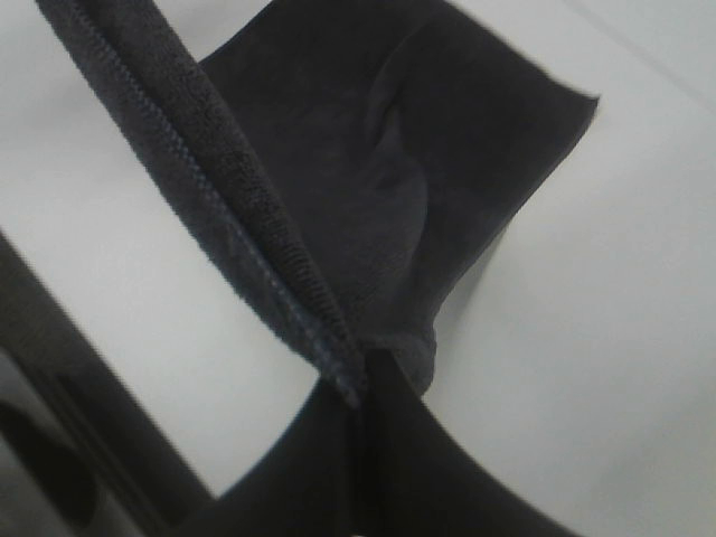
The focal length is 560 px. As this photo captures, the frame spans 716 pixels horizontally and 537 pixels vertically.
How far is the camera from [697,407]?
0.418 metres

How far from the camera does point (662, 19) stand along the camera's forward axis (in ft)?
1.816

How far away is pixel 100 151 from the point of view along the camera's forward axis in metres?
0.460

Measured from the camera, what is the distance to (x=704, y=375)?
427mm

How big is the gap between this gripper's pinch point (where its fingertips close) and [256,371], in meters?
0.300

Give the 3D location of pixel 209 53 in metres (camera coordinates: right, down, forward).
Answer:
(-0.133, -0.175, 0.503)

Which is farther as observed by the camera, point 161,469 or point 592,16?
point 592,16

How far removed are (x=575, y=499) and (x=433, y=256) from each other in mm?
196

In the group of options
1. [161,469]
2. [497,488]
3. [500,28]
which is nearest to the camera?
[497,488]

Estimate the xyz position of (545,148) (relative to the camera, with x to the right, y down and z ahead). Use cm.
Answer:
(16.1, -8.7, 48.4)

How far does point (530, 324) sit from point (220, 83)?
1.068ft

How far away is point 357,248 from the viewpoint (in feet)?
1.416

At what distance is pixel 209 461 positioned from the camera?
383mm

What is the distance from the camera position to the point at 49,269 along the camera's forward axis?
16.58 inches

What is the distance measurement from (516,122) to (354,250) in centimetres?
19.0

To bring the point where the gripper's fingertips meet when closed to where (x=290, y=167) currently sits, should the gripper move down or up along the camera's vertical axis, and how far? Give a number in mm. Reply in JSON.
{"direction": "up", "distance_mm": 98}

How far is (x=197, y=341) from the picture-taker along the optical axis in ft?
1.344

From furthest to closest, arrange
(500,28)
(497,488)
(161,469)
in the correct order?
(500,28) > (161,469) > (497,488)

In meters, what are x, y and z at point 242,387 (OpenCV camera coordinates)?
(-0.083, 0.099, 0.401)

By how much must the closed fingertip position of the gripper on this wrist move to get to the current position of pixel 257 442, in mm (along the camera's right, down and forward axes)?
(-70, 102, 269)

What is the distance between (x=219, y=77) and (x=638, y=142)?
373 mm

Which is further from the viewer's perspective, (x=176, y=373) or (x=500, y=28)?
(x=500, y=28)

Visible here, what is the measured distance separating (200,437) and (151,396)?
0.046m

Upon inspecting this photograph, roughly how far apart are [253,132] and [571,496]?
36.4cm

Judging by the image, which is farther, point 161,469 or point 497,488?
point 161,469

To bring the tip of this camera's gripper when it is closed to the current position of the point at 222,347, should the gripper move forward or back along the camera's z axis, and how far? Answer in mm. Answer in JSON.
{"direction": "forward", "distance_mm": 289}

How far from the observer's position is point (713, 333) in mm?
440
